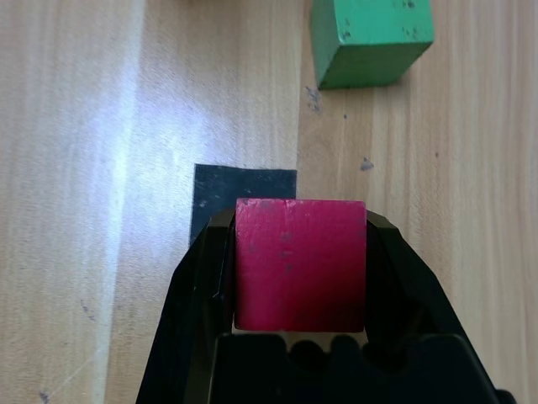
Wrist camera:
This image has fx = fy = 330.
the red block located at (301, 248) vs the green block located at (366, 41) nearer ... The red block.
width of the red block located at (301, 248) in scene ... 1.6 in.
